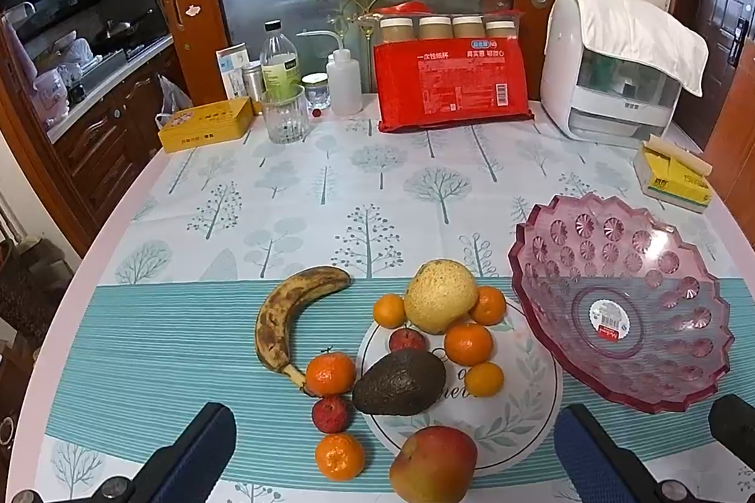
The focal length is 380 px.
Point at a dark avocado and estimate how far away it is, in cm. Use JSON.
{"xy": [404, 383], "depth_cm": 31.1}
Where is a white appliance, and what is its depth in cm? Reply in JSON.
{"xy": [621, 59], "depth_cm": 44.4}
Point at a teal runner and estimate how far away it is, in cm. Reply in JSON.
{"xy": [153, 353], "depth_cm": 37.9}
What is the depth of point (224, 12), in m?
0.583
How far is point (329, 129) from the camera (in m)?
0.643
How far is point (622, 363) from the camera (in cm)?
35.1
